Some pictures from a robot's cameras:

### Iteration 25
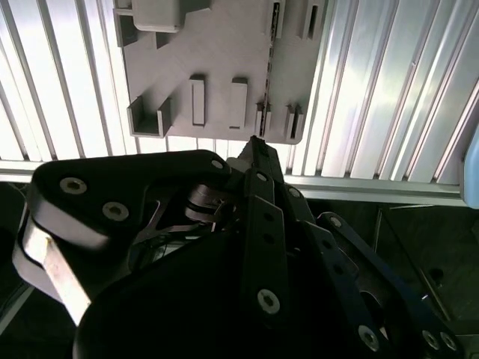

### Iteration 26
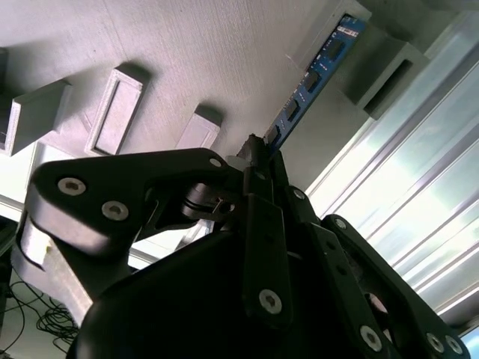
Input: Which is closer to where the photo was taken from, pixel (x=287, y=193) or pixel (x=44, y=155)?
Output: pixel (x=287, y=193)
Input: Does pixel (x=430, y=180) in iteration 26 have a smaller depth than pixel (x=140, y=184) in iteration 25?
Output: No
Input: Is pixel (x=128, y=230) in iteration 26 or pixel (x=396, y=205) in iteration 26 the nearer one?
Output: pixel (x=128, y=230) in iteration 26
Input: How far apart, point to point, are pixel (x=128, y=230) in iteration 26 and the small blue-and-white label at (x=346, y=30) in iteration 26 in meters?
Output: 0.118
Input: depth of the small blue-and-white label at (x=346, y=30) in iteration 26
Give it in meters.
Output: 0.125
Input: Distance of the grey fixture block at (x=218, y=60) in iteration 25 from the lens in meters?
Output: 0.321
